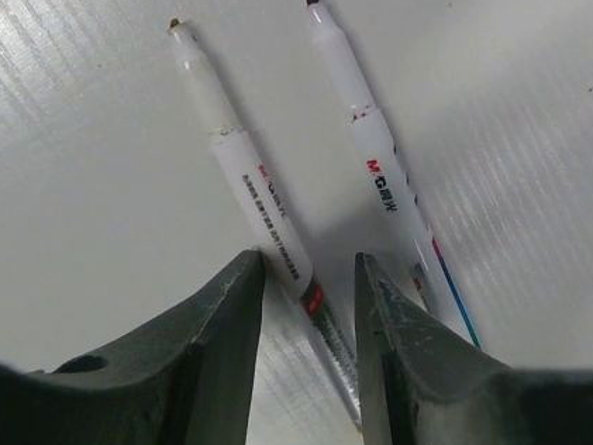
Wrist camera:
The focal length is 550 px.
Relative to the camera, the tabletop at pixel [586, 26] sits at a depth of 5.3 inches.
Relative to the camera, the thin white-grey uncapped marker pen at pixel [251, 187] sits at a depth of 5.7 inches.
Relative to the camera, the spot at pixel [299, 107] sits at a depth of 5.5 inches.
Relative to the camera, the spot at pixel [202, 38] sits at a depth of 5.3 inches.
Relative to the camera, the spot at pixel [72, 310] sits at a depth of 6.1 inches.
Relative to the camera, the spot at pixel [47, 179] sits at a depth of 5.7 inches.
The range from the camera to the spot at pixel [576, 187] is 5.8 inches.
Measured from the camera, the spot at pixel [176, 211] is 5.8 inches away.
